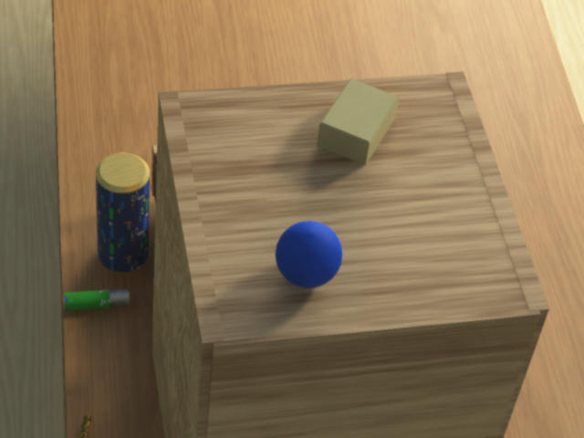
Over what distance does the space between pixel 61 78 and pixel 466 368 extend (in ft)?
2.515

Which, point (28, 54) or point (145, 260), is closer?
point (145, 260)

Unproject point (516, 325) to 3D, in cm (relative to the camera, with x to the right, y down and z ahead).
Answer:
(16.7, 7.9, 111.2)

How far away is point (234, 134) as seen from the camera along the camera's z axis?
3.935 feet

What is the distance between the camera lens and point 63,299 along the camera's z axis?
1.531 m

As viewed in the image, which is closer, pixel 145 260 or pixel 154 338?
pixel 154 338

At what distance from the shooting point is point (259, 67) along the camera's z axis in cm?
177.7

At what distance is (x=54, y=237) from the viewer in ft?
7.758

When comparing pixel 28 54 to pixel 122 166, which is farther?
pixel 28 54

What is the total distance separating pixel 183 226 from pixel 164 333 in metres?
0.239

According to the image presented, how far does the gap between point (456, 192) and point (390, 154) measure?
0.063 m

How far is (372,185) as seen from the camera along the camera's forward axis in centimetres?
117.6

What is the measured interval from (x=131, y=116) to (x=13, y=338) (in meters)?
0.646

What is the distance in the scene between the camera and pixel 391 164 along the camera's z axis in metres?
1.192

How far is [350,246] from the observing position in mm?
1133

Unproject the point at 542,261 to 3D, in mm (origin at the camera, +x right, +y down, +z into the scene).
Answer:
(271, 46, 1619)

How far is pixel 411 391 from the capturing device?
1157 mm
